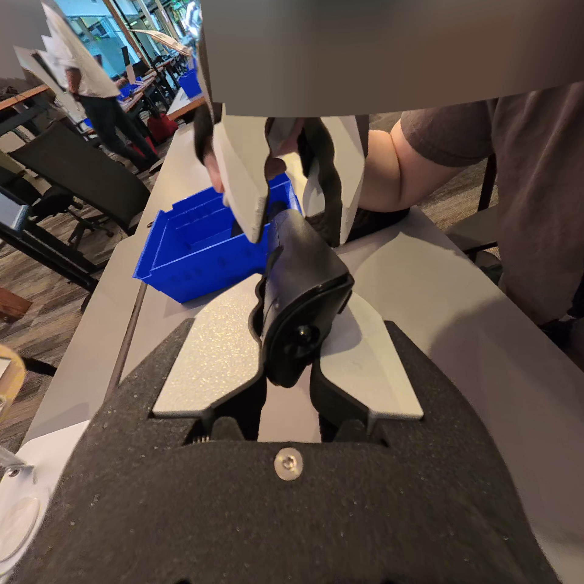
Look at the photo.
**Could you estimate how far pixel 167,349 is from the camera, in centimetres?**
7.9

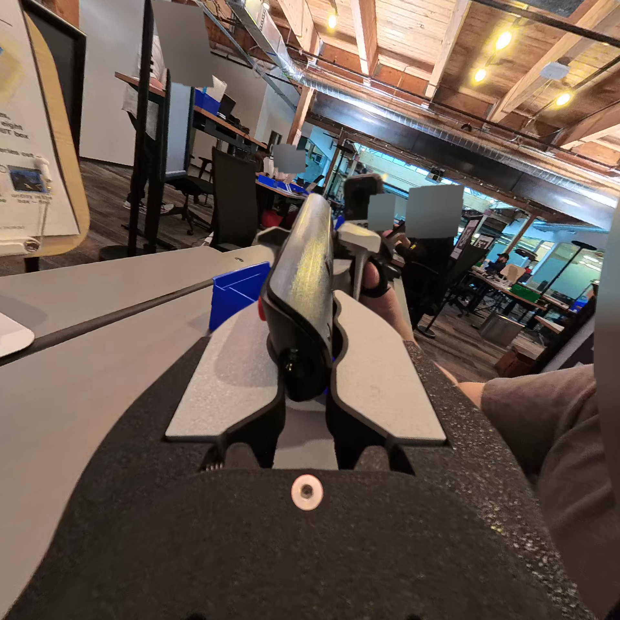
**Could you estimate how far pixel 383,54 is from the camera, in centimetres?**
462.9

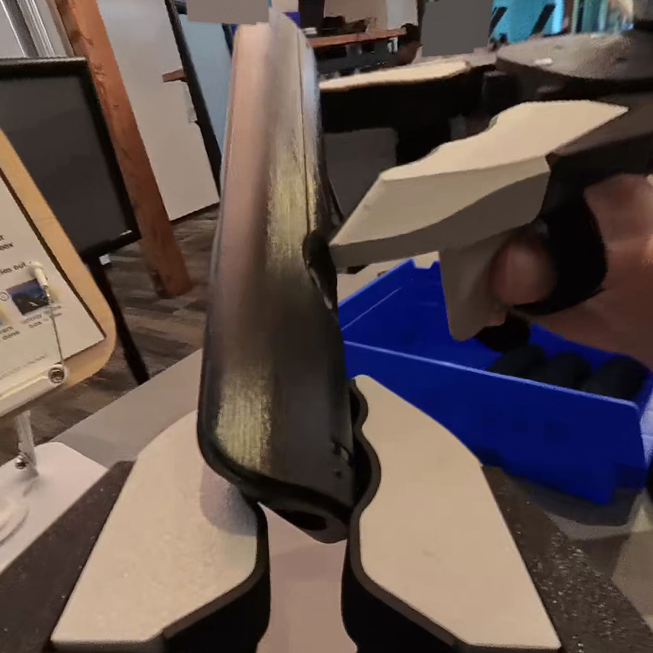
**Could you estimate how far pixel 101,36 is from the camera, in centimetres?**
277.5

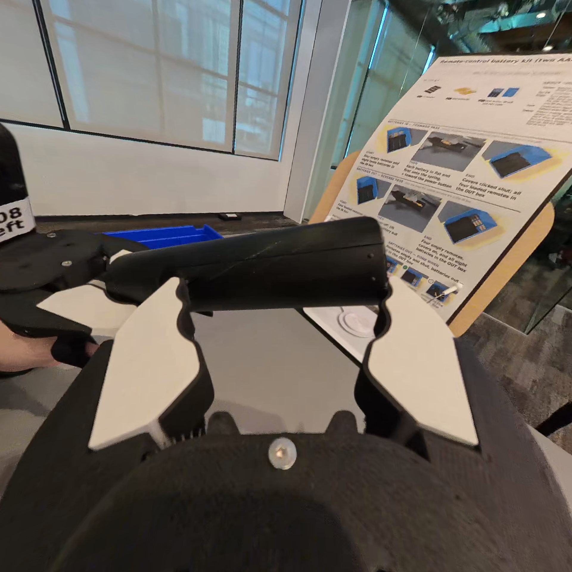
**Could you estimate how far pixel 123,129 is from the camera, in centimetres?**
226.2

